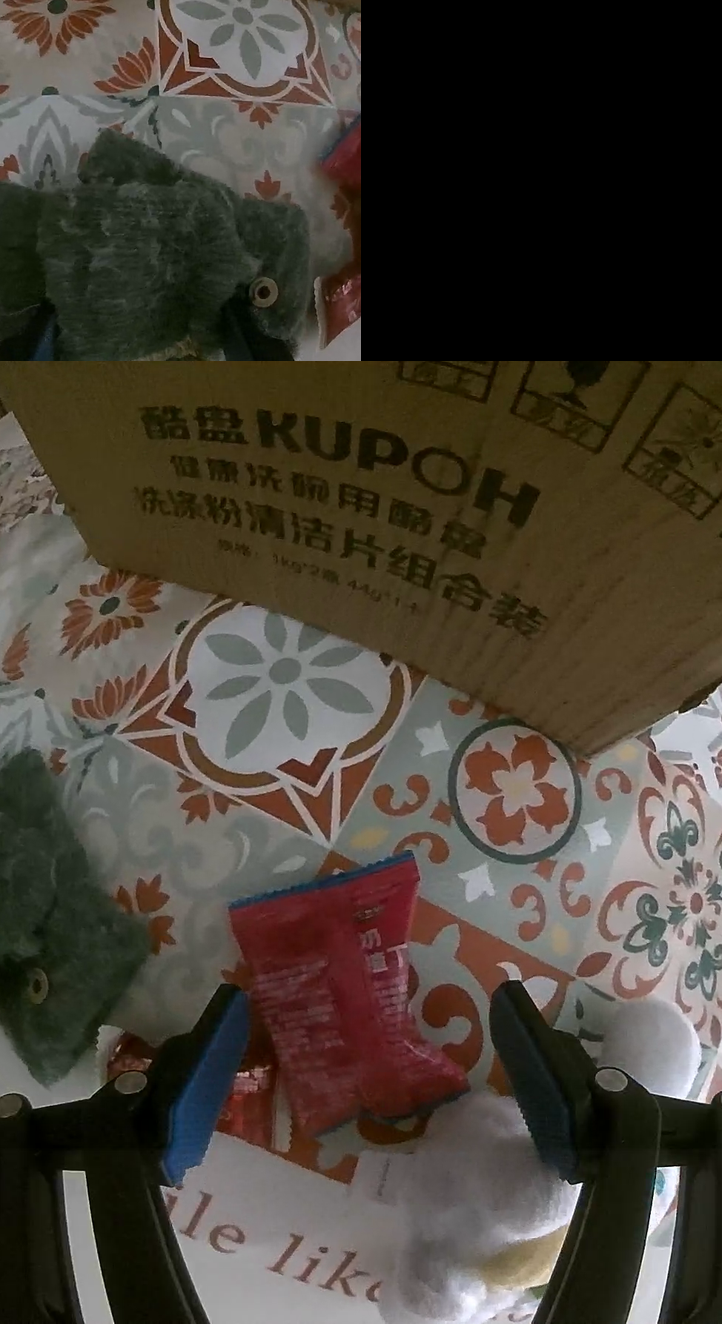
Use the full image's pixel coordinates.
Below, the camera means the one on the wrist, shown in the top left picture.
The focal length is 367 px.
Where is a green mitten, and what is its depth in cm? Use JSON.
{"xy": [135, 249], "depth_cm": 11.5}
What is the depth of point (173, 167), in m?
0.13
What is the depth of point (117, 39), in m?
0.15
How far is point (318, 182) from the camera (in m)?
0.16
